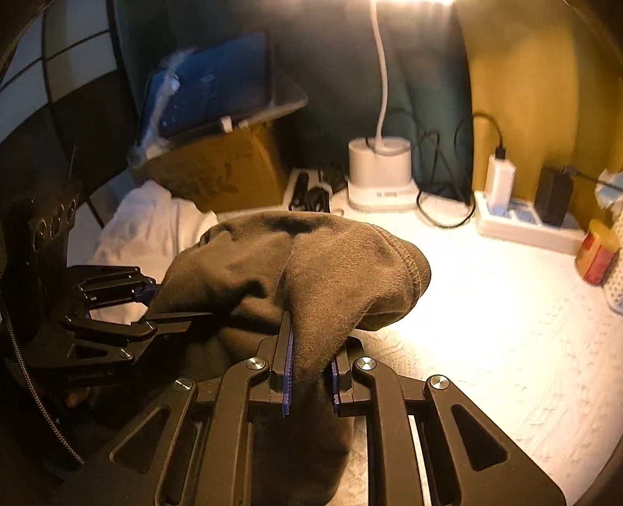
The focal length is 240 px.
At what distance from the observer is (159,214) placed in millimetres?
281

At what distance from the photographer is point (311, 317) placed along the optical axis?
0.329 ft

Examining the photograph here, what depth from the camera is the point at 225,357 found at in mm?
130

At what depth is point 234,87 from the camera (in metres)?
0.253

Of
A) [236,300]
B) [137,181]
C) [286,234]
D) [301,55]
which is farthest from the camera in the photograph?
[137,181]

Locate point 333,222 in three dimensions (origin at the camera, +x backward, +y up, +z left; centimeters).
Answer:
(-14.2, 1.9, -1.5)

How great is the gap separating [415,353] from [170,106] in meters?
0.429

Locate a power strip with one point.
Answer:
[518, 222]

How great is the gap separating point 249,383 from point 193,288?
0.091m

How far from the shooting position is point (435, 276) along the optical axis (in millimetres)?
208

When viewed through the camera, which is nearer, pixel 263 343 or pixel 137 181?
pixel 263 343

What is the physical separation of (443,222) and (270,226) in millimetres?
221

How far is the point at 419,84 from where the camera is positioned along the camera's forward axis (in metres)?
0.223

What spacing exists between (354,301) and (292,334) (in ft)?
0.100

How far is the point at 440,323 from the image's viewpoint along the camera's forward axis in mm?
170

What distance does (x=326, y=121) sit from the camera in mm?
329

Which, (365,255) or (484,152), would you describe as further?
(484,152)

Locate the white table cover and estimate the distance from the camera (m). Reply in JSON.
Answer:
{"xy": [506, 311], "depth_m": 0.156}

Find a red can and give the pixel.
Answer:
(598, 251)

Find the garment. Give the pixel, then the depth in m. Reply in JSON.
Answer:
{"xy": [296, 265], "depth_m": 0.126}

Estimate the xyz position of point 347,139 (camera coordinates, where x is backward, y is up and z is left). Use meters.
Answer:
(-0.337, 0.176, -0.060)
